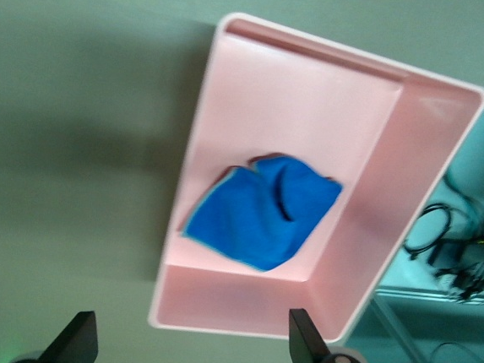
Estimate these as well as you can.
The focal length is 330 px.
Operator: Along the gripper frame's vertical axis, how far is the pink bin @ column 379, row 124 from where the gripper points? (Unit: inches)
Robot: Up 4.6 in.
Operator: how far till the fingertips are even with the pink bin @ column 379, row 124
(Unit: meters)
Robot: 0.235 m.
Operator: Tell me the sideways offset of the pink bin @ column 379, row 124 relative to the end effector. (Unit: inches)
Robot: Right 8.2 in.
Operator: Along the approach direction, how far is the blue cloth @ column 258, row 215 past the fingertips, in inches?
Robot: 8.9 in.
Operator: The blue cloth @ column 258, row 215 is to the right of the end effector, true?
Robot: Yes.
